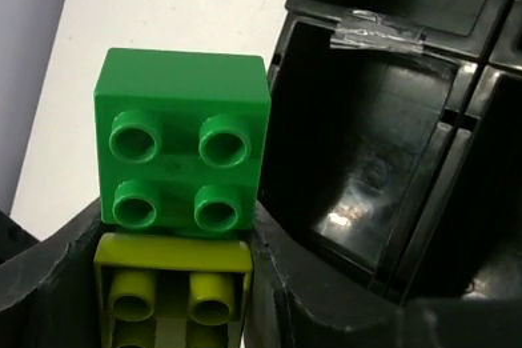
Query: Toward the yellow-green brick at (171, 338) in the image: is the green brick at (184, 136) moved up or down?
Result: down
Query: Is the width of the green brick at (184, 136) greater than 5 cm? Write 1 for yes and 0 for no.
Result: 0
